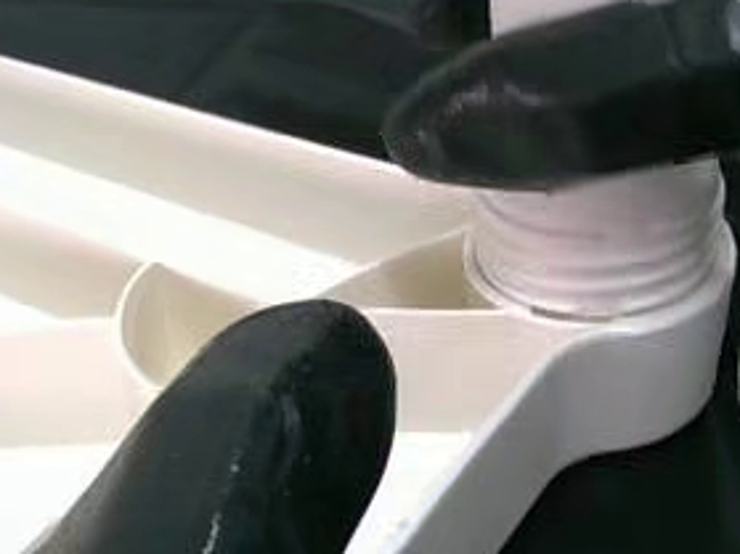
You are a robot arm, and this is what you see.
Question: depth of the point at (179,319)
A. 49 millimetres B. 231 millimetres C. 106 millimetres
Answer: B

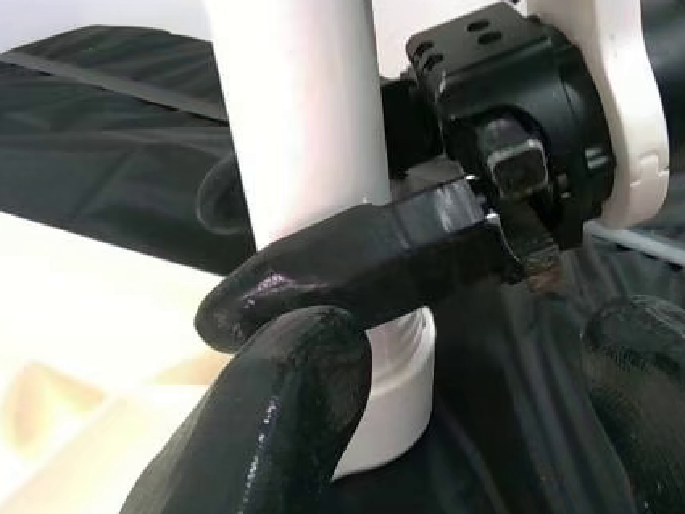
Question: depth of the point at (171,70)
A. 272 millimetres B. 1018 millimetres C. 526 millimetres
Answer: C

